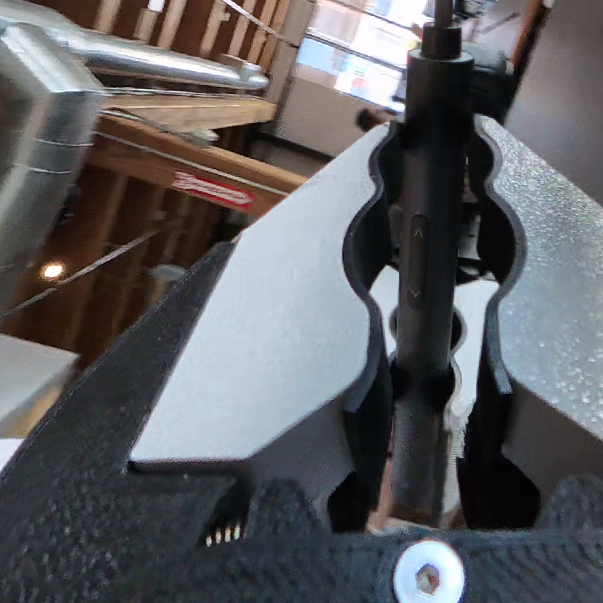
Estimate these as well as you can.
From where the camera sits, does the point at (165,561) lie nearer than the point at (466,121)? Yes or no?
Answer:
Yes.
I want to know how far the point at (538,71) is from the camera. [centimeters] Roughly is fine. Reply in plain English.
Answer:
The point at (538,71) sits about 38 cm away.
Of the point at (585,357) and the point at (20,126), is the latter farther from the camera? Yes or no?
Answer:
Yes.
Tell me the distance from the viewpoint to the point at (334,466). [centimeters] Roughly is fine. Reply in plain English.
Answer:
The depth is 8 cm.
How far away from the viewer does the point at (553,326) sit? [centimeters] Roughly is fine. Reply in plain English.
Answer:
I'd estimate 8 cm.
